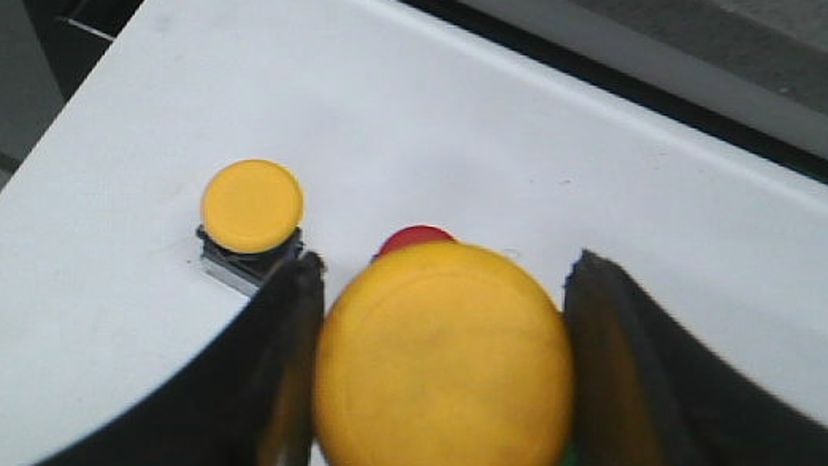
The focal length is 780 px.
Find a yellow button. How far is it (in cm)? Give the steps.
Position in the image: (253, 202)
Opposite edges: (202, 206), (302, 206)
Span in the image = 302 − 202 = 100 px
Actual span ≈ 3.7 cm
Distance from the camera = focal length × actual span ÷ span in the image = 780 × 3.7 ÷ 100 = 28.9 cm
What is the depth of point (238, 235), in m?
0.293
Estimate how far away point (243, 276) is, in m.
0.335
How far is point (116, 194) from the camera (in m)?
0.367
